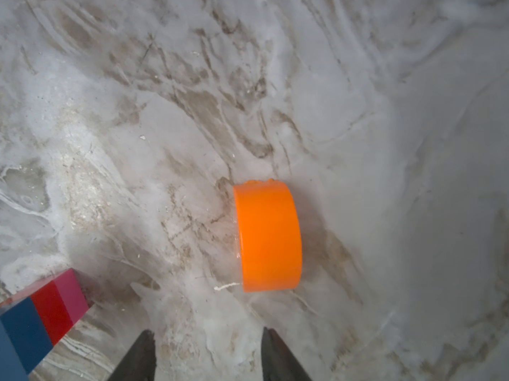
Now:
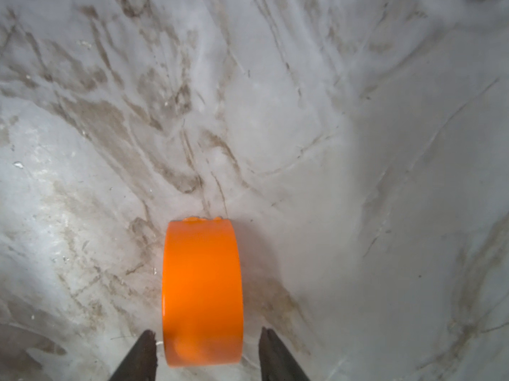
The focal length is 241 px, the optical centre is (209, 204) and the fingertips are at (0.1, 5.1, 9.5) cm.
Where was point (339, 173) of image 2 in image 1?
[382, 141]
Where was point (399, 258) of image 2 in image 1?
[440, 216]
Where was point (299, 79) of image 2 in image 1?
[347, 70]
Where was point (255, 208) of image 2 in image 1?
[314, 170]
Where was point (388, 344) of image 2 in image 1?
[436, 299]
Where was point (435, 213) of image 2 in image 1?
[471, 176]
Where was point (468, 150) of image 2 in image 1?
[495, 121]
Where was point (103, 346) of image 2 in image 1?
[189, 284]
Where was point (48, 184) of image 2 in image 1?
[161, 151]
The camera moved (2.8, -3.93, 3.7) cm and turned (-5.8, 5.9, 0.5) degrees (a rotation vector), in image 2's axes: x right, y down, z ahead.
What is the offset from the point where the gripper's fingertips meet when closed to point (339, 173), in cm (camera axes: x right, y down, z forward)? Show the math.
Same point in image 1: (382, 141)
Lens distortion: small
With the camera's turn undone = (382, 141) rotated by (5.8, -5.9, -0.5) degrees = (351, 118)
Parallax in y = 118 − 173 = -55 px
Pixels from centre = 118 − 204 = -86 px
Depth = (focal length × move down − pixels from centre × move ahead) / parallax = (241 × (-3.93) − (-86) × 3.7) / (-55) = (-947.13 − (-318.2)) / (-55) = -628.93 / (-55) = 11.4 cm
Right of the camera = (x − centre x) × depth / focal length = (339 − 209) × 11.4 / 241 = 6.1 cm
Down from the camera = (y − centre y) × depth / focal length = (173 − 204) × 11.4 / 241 = -1.5 cm
From the fingertips = (right, down, depth) − fingertips = (6.1, -1.5, 11.4) − (0.1, 5.1, 9.5) = (6.0, -6.6, 1.9) cm
Would closing now pinch that exact spot? no
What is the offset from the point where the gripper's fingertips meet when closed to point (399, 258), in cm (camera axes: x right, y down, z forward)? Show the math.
Same point in image 1: (440, 216)
Lens distortion: small
With the camera's turn undone = (440, 216) rotated by (5.8, -5.9, -0.5) degrees = (397, 190)
Parallax in y = 190 − 258 = -68 px
Pixels from centre = 190 − 204 = -14 px
Depth = (focal length × move down − pixels from centre × move ahead) / parallax = (241 × (-3.93) − (-14) × 3.7) / (-68) = (-947.13 − (-51.8)) / (-68) = -895.33 / (-68) = 13.2 cm
Right of the camera ≈ 10.4 cm
Down from the camera ≈ 2.8 cm
From the fingertips = (right, down, depth) − fingertips = (10.4, 2.8, 13.2) − (0.1, 5.1, 9.5) = (10.3, -2.3, 3.7) cm
Would closing now pinch that exact spot? no
